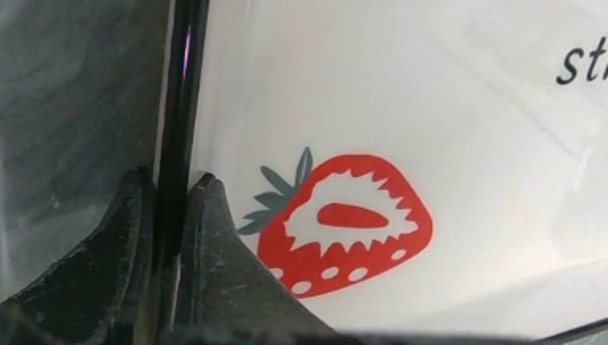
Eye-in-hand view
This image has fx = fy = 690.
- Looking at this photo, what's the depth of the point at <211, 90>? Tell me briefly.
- The point at <211, 90> sits about 14.5 centimeters away.
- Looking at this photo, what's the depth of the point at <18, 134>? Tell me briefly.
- The point at <18, 134> sits about 13.0 centimeters away.
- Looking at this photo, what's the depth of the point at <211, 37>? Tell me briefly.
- The point at <211, 37> sits about 13.8 centimeters away.
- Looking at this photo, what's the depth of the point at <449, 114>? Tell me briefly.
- The point at <449, 114> sits about 18.8 centimeters away.
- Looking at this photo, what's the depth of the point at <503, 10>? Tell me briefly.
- The point at <503, 10> sits about 17.7 centimeters away.
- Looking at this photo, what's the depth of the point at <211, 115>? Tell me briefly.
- The point at <211, 115> sits about 14.9 centimeters away.
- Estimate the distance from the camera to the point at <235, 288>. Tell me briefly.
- Its depth is about 8.6 centimeters.
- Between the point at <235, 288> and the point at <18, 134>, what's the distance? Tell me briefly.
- Around 6.8 centimeters, point to point.
